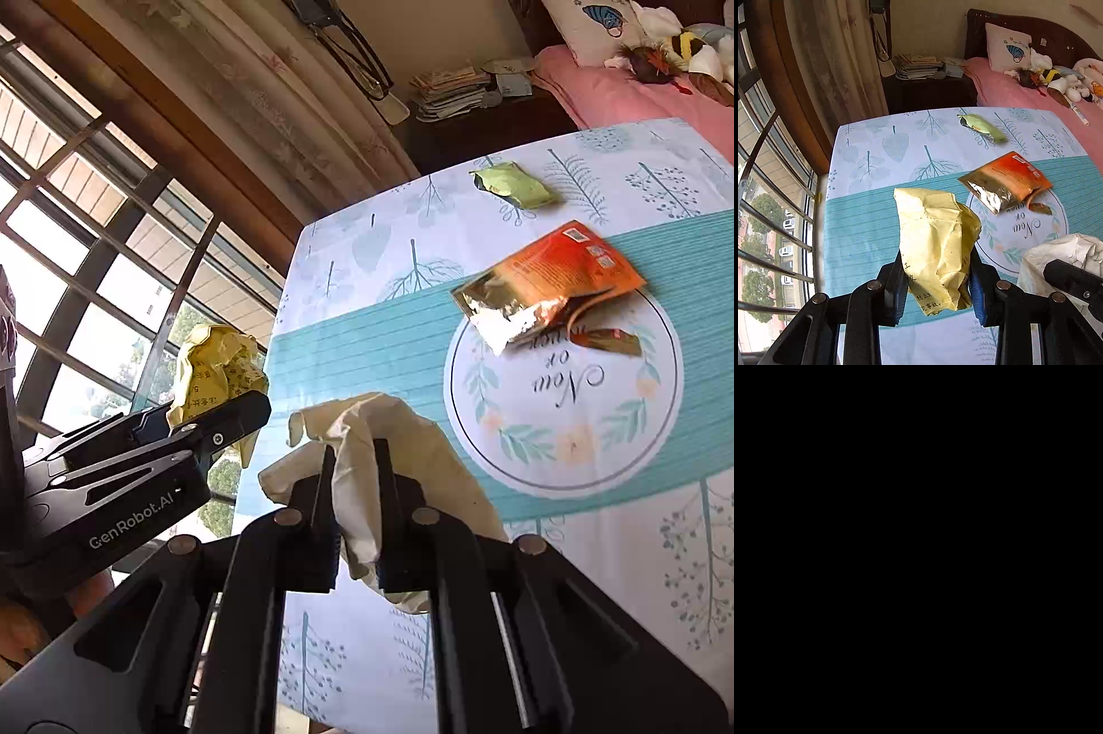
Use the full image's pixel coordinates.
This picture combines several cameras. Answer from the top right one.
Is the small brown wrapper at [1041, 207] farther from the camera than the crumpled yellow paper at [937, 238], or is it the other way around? small brown wrapper
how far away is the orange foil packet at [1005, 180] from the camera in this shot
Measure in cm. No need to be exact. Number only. 30
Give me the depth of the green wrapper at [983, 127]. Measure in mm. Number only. 367
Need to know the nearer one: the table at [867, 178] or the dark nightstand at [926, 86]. table
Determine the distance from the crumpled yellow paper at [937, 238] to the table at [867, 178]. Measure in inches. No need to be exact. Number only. 11
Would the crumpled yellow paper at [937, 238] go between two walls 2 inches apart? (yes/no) Yes
